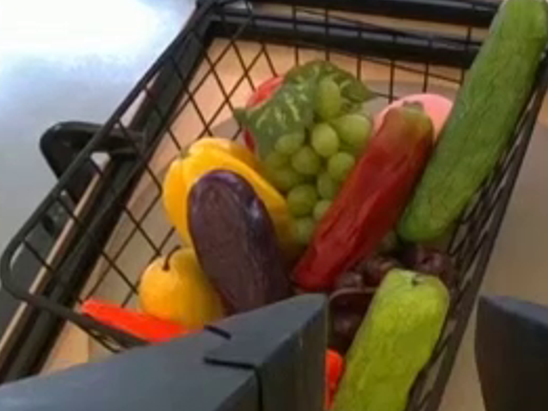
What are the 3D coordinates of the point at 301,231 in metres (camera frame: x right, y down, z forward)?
(0.017, 0.016, 0.414)

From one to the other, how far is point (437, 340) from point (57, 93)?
1684 millimetres

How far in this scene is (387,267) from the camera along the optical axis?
1.236 feet

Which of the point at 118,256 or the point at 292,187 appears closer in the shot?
the point at 292,187

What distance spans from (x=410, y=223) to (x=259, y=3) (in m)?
0.307

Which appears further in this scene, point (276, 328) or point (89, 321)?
point (89, 321)

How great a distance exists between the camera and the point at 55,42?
1.982m

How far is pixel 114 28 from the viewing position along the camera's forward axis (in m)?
1.987

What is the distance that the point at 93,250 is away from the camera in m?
0.494

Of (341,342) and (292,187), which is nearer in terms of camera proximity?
(341,342)

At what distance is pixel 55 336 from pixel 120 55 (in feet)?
5.070

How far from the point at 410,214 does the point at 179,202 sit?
0.459 feet

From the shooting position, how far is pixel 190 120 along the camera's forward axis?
0.569 m

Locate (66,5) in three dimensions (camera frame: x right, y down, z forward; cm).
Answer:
(-61.1, -59.6, 209.3)

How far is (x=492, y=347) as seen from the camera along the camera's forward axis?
0.101 m

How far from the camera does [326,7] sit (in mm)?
613

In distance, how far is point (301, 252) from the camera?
0.412 m
